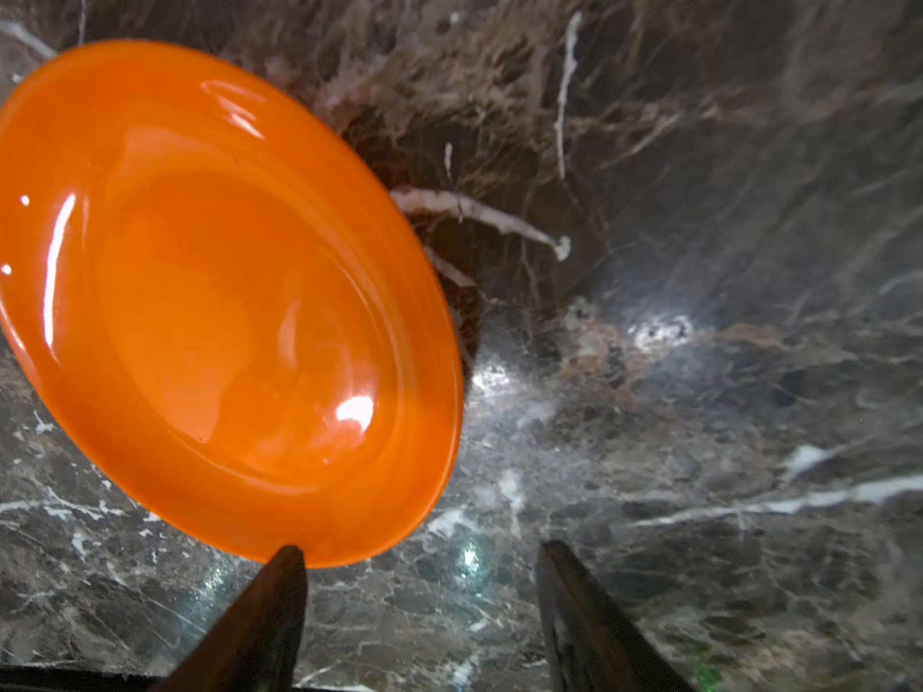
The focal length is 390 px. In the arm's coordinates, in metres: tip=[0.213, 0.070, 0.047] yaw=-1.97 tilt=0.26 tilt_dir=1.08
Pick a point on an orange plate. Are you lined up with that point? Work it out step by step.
Orange plate: at (213, 286)
Where the gripper would land: (436, 503)
Gap right in the image ≈ -0.073 m
Gap up in the image ≈ 0.050 m
Image right, in the arm's axes = (cos(yaw), sin(yaw)) = (cos(-1.97), sin(-1.97)) = (-0.389, -0.921)
Image up, in the arm's axes = (-sin(yaw), cos(yaw)) = (0.921, -0.389)
Move = gap right × image right + gap up × image up = -0.073 × (-0.389, -0.921) + 0.050 × (0.921, -0.389) = (0.074, 0.048) m
Target = tip + move = (0.213, 0.070) + (0.074, 0.048) = (0.287, 0.118) m
Distance to move = √(0.074² + 0.048²) = 0.088 m
Lined up (within 0.02 m)? 0.088 ≥ 0.02, so no
